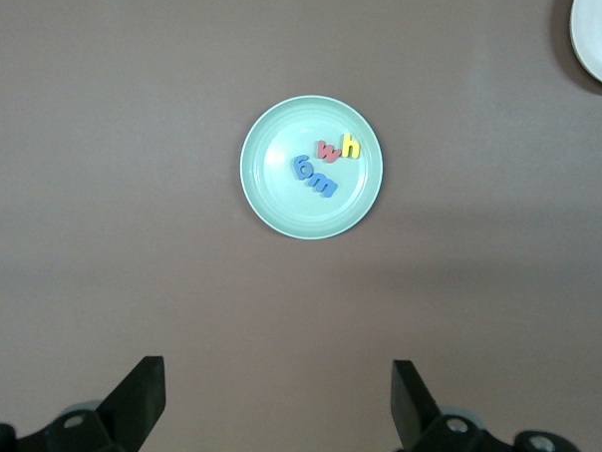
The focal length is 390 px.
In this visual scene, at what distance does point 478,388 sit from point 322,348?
0.260m

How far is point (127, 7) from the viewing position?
546 mm

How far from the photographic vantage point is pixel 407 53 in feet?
1.791

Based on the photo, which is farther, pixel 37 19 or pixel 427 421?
pixel 37 19

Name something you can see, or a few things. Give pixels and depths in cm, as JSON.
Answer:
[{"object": "round pale mint-green plate", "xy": [270, 193], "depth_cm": 56.9}]

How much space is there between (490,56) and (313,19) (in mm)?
255

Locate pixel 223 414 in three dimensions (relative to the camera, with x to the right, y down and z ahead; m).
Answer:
(-0.126, 0.308, 0.624)

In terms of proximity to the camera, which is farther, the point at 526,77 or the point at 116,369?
the point at 116,369

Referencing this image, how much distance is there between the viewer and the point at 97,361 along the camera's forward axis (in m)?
0.617

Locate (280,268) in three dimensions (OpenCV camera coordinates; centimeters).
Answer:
(-3.1, 6.6, 59.0)

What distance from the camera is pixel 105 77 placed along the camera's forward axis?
0.559 meters

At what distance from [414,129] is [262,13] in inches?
10.59

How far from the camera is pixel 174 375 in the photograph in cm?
61.7

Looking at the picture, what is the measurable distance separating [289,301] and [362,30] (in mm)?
408

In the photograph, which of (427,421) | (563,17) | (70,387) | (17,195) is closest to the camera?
(427,421)

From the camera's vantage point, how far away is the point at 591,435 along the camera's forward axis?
0.616 metres

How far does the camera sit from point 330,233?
1.828 feet

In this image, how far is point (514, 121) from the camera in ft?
1.817
